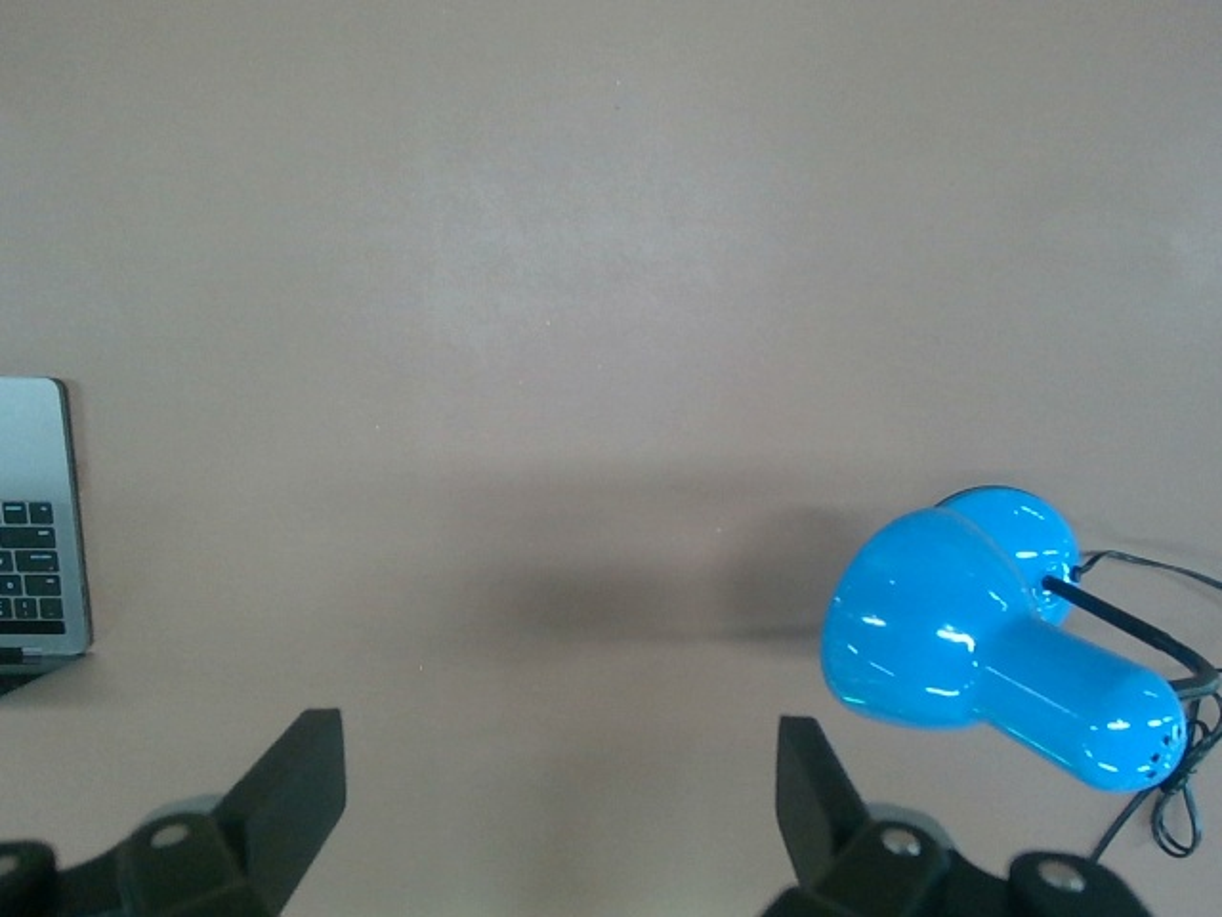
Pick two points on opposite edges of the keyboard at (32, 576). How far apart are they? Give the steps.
Actual span ≈ 10.2 cm
Opposite edges: (32, 501), (32, 633)
Span in the image = 633 − 501 = 132 px
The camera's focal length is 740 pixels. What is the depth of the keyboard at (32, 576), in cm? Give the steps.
Depth = focal length × actual span ÷ span in the image = 740 × 10.2 ÷ 132 = 57.2 cm
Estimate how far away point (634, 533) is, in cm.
56.9
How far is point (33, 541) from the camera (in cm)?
54.7
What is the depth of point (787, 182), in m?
0.531
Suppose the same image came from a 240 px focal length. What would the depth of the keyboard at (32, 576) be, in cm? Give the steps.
Depth = focal length × actual span ÷ span in the image = 240 × 10.2 ÷ 132 = 18.5 cm
